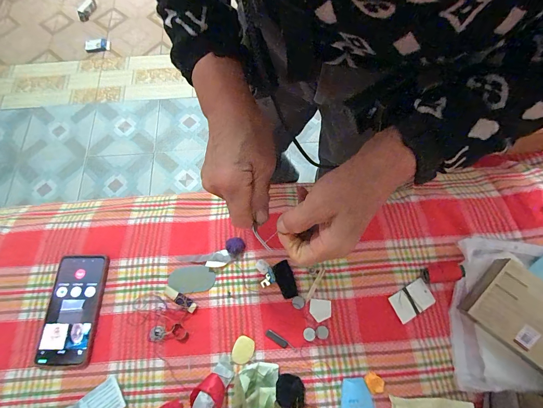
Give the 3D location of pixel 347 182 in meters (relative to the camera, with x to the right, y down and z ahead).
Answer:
(0.065, -0.018, 0.249)

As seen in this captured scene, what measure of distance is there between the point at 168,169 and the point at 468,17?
1.23 meters

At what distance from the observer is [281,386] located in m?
0.41

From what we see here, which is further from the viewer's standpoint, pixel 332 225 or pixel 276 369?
pixel 276 369

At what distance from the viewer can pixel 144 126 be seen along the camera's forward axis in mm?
1382

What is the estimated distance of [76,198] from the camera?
4.074 ft

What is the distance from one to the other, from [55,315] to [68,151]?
1.18m

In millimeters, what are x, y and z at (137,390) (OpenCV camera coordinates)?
(-192, 268, 421)

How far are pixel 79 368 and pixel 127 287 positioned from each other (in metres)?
0.13

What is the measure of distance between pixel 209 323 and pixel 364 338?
0.779 feet

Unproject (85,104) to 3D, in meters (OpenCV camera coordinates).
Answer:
(-0.923, -0.493, 1.451)

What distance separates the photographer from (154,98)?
1456 mm

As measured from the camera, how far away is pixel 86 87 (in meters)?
1.50

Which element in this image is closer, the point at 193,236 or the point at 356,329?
the point at 356,329

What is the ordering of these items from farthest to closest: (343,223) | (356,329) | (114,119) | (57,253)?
(114,119), (57,253), (356,329), (343,223)

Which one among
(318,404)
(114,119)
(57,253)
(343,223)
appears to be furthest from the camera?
(114,119)

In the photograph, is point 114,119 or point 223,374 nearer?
point 223,374

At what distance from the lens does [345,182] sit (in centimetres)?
24.9

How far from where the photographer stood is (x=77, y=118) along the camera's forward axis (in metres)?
1.43

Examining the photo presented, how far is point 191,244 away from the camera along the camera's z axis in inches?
19.81

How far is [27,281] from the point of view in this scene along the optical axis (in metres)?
0.48

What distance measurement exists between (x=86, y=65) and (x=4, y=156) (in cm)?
62.0

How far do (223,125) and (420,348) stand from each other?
42.7 centimetres
